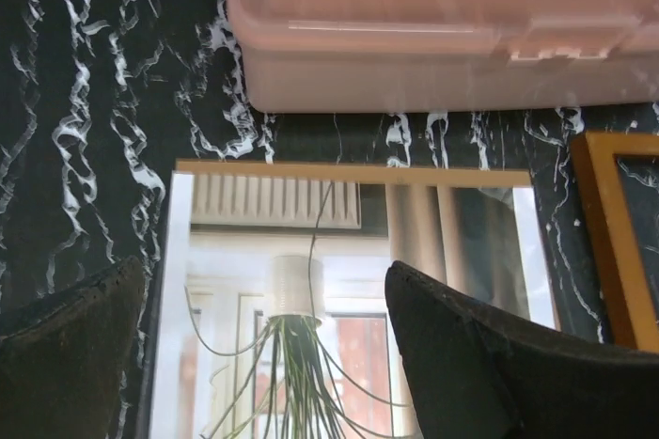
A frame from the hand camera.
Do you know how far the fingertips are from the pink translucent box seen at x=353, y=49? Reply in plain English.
The pink translucent box seen at x=353, y=49 is located 17.1cm from the end effector's fingertips.

